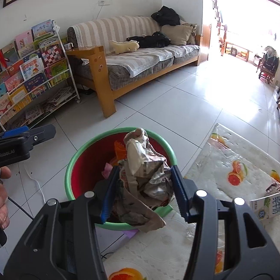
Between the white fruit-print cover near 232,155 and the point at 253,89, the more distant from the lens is the point at 253,89.
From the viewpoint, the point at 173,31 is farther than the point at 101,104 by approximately 0.42 m.
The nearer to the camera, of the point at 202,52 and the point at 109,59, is the point at 109,59.
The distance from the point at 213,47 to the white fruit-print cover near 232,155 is 3.13 m.
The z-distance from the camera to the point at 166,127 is 0.99 m.
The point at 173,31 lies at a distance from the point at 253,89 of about 1.56 m.
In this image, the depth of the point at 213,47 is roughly 2.12 m.
